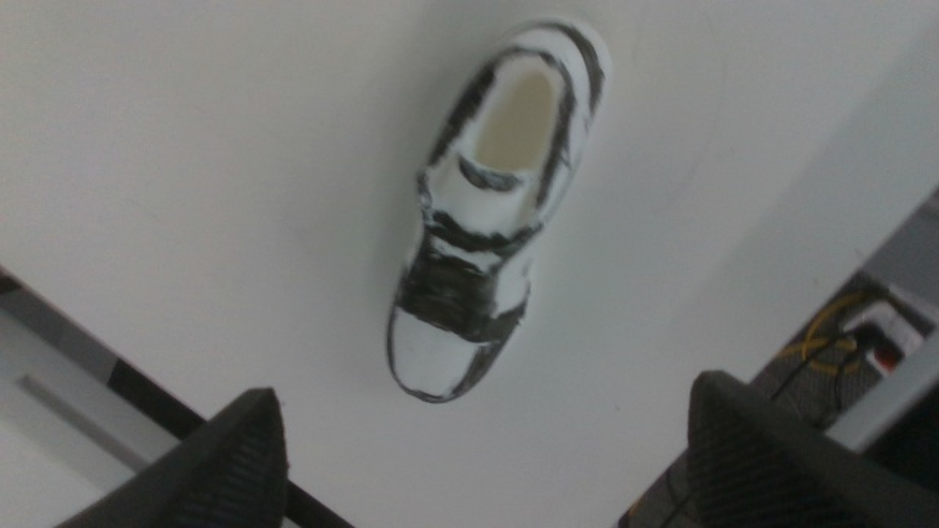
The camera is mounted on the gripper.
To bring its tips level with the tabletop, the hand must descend 18 centimetres.
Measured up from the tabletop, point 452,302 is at 5 centimetres.
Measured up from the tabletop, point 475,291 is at 5 centimetres.
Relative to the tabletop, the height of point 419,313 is 5 centimetres.
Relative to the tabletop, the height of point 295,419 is 0 centimetres.
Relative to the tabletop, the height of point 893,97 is 0 centimetres.
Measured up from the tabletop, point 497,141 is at 6 centimetres.
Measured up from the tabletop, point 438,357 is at 4 centimetres.
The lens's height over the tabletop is 28 centimetres.
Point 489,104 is 5 centimetres above the tabletop.
